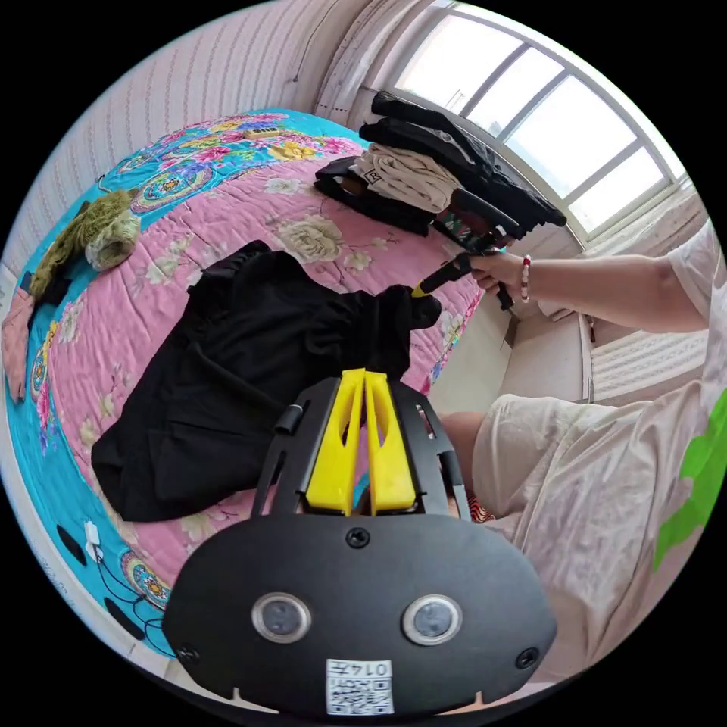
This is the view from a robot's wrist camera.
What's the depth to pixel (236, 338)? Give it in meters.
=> 0.303 m
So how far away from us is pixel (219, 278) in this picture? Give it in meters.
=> 0.282 m
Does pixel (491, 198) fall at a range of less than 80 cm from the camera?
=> yes
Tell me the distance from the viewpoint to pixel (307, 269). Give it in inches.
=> 16.2 in
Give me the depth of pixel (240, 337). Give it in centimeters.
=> 30.5 cm
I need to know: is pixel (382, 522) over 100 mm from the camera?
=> no
